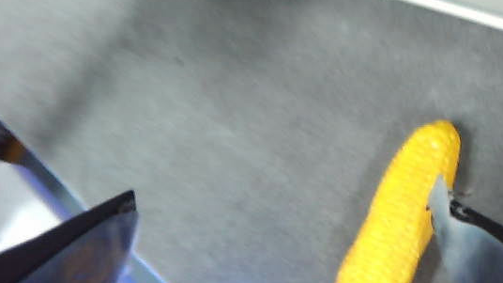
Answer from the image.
pre-approach fingertip alignment for the corn at 376,273 (centimeters) = 4.8 right and 9.0 down
the corn at 376,273 distance from viewpoint (centimeters) = 23.3
